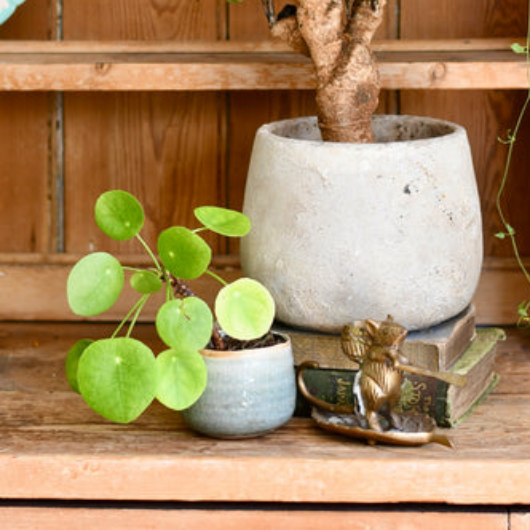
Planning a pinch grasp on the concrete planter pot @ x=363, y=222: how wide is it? About 0.20m.
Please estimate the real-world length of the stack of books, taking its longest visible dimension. I'd put the stack of books at 0.17m.
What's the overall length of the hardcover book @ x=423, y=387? 0.17m, roughly.
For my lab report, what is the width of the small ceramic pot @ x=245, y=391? Somewhere near 0.10m.
